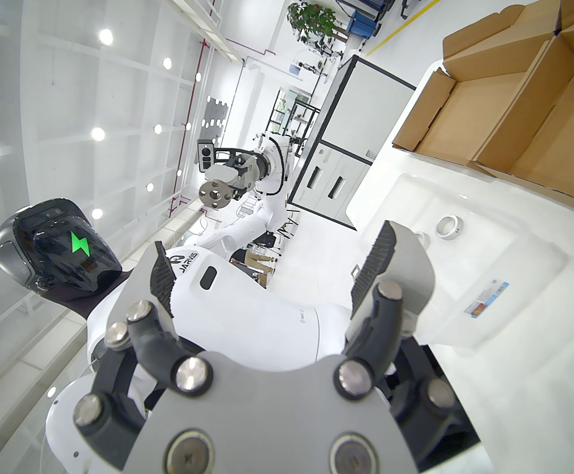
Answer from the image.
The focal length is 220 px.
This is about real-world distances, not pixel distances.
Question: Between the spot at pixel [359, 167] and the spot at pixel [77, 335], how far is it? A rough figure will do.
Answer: It comes to 5.3 m.

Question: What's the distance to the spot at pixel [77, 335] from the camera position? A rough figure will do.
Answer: About 3.8 m from the camera.

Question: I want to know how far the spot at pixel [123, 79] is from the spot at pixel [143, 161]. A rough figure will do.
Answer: 1.7 m or so.

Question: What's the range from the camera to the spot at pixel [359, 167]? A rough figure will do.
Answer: About 1.1 m.

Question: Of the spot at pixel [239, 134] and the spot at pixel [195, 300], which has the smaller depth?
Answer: The spot at pixel [195, 300] is nearer.

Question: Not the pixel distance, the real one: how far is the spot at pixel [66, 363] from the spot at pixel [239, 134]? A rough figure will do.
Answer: That's roughly 6.4 m.

